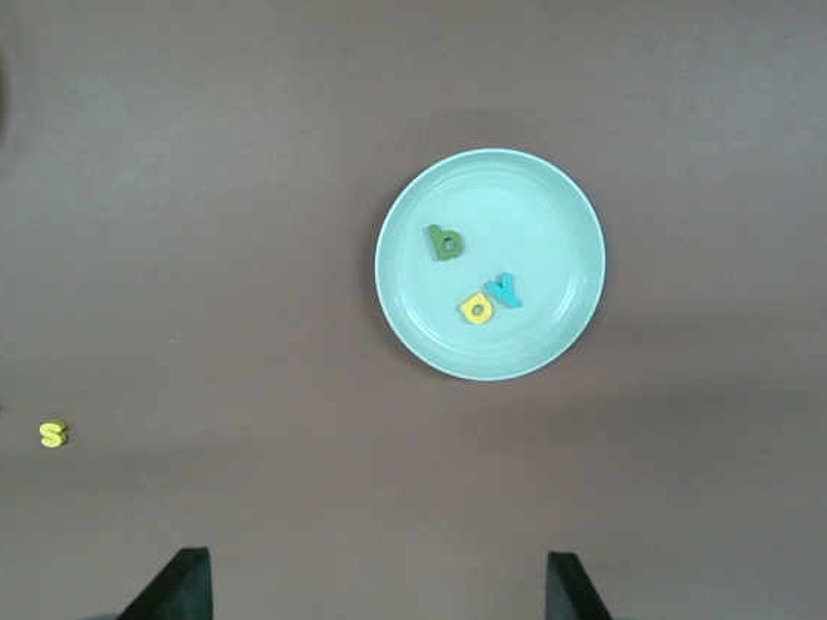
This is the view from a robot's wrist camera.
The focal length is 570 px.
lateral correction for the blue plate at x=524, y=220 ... right
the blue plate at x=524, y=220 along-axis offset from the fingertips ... 35.3 centimeters
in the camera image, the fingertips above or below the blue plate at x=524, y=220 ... below
